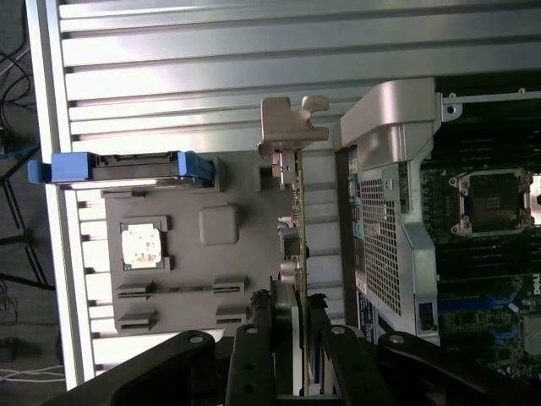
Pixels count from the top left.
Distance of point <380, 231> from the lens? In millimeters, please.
roughly 294 millimeters

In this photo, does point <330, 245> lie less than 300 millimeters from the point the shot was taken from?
no

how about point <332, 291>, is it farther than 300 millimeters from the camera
yes

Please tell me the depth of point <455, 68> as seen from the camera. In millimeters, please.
roughly 395 millimeters

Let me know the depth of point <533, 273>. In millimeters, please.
roughly 383 millimeters

